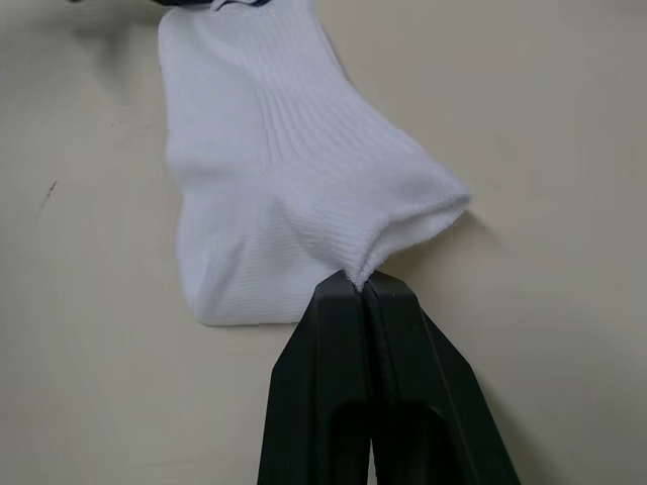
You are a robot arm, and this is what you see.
If you stretched a string from the spot at x=550, y=412 straight to the spot at x=254, y=95, how long would it be?
1. 7.1 cm
2. 3.4 cm
3. 1.7 cm
4. 14.8 cm
4.

Relative to the spot at x=303, y=317, how far back does the spot at x=187, y=151 sit?
1. 7.5 cm
2. 4.3 cm
3. 2.5 cm
4. 1.4 cm
1.

The spot at x=396, y=325 and the spot at x=359, y=45: which of them is farther from the lens?
1. the spot at x=359, y=45
2. the spot at x=396, y=325
1.

What is the depth separation between the spot at x=550, y=412 and the spot at x=154, y=232, the farther of the two?
1. 6.0 cm
2. 9.1 cm
1.

What's the z-distance of the spot at x=254, y=95 from the camera?
1. 16.2 cm
2. 30.4 cm
3. 57.0 cm
4. 8.7 cm
1.

